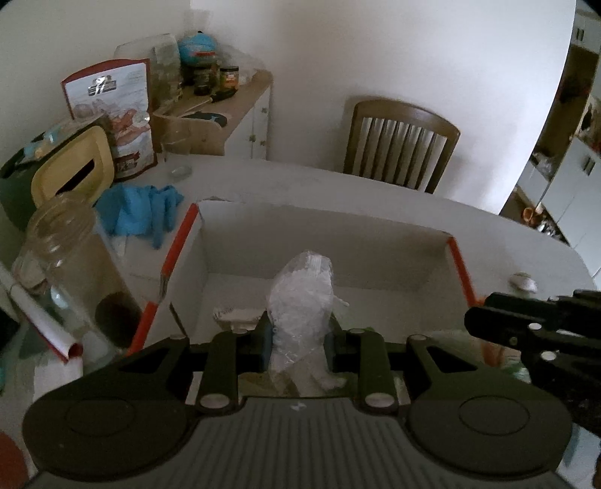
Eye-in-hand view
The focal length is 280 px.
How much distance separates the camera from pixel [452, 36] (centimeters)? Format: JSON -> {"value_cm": 69.9}
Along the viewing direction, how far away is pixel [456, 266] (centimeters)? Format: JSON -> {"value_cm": 24.9}
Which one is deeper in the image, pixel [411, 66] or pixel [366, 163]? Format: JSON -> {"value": "pixel [366, 163]"}
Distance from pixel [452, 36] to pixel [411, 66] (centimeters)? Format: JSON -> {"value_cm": 22.6}
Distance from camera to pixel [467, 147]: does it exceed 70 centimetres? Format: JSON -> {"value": true}
